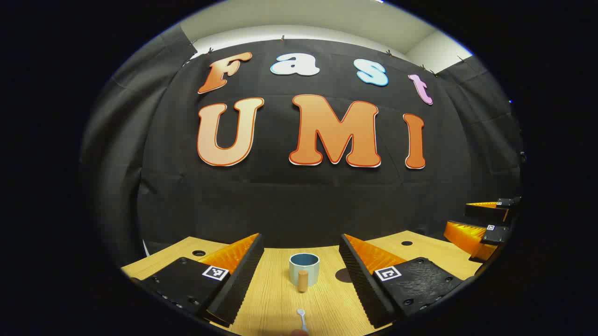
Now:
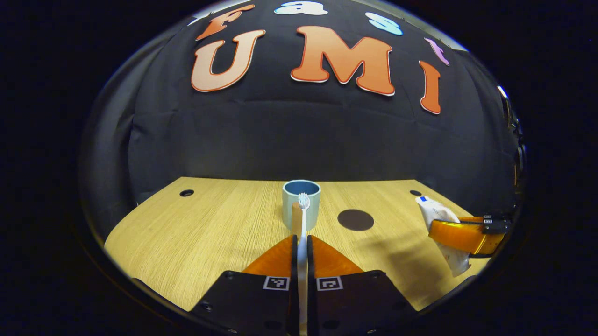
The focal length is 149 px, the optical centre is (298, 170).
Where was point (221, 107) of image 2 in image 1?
[227, 183]
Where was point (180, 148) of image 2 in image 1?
[190, 211]
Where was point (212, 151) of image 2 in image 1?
[221, 219]
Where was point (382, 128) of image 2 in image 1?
[373, 196]
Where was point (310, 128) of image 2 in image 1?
[307, 206]
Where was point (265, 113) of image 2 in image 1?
[267, 193]
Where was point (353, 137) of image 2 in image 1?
[345, 209]
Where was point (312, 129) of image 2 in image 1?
[309, 206]
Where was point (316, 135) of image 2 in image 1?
[313, 211]
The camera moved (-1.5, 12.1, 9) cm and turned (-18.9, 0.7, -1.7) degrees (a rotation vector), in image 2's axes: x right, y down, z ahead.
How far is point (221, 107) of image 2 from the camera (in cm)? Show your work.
In image 1: (227, 183)
Lens distortion: too large to triangulate
Depth: about 41.3 cm
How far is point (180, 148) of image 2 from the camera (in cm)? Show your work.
In image 1: (190, 211)
Lens distortion: too large to triangulate
Depth: about 47.5 cm
